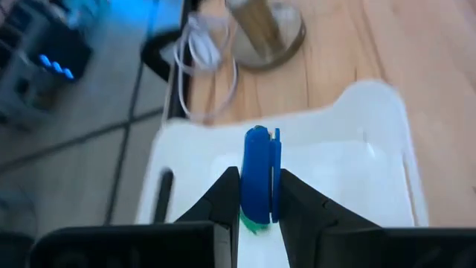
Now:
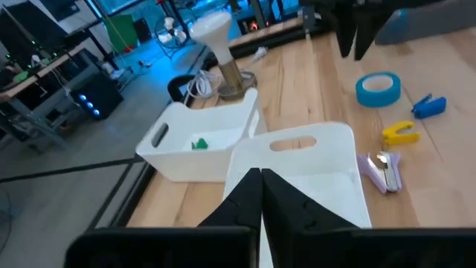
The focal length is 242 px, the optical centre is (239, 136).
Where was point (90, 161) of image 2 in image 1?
[84, 131]
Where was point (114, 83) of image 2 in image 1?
[75, 32]
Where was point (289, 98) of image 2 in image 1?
[401, 58]
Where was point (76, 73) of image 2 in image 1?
[22, 31]
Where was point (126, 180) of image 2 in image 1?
[130, 146]
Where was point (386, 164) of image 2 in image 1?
out of view
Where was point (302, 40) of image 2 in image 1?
out of view
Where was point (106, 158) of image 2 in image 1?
[100, 125]
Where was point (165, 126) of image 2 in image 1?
[166, 174]
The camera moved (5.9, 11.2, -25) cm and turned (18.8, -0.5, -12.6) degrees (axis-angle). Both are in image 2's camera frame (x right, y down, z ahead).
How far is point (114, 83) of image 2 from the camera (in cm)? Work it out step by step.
Same point in image 1: (75, 32)
Lens distortion: small
Corrected for the turn = (75, 32) rotated by (-18.8, 0.5, 12.6) degrees = (110, 88)
Shift in y = 88 − 83 = 5 px, too small to triangulate
Depth ≈ 370.1 cm
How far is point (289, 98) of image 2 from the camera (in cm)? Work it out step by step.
Same point in image 1: (401, 58)
Lens distortion: small
Corrected for the turn = (401, 58) rotated by (-18.8, 0.5, 12.6) degrees = (404, 175)
Shift in x = 404 − 289 = 115 px
Pixels from centre = 404 − 239 = 165 px
Depth = (focal length × move right − pixels from centre × move ahead) ÷ shift = (242 × 5.9 − 165 × (-25)) ÷ 115 = (1427.8 − (-4125)) ÷ 115 = 5552.8 ÷ 115 = 48.3 cm
